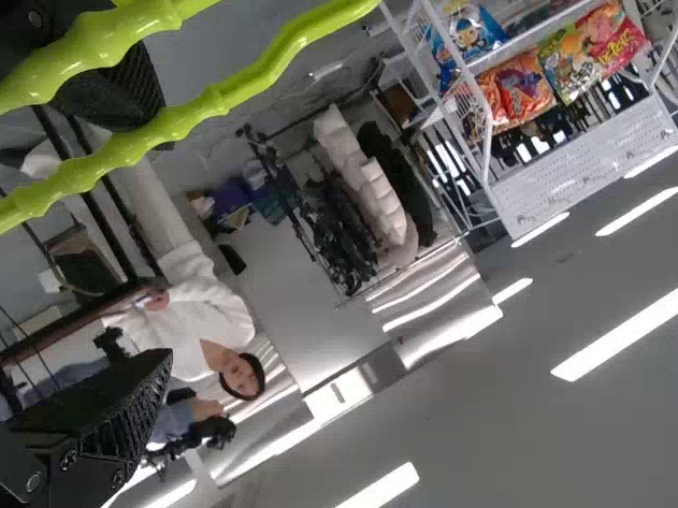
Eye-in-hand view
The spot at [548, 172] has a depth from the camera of five feet.
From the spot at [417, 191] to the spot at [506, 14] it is six feet.
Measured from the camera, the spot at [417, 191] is ten feet away.
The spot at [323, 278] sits sixteen feet from the camera.
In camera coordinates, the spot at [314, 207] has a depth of ten feet.
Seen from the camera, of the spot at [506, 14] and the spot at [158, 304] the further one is the spot at [158, 304].
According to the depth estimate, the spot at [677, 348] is eight feet from the camera.
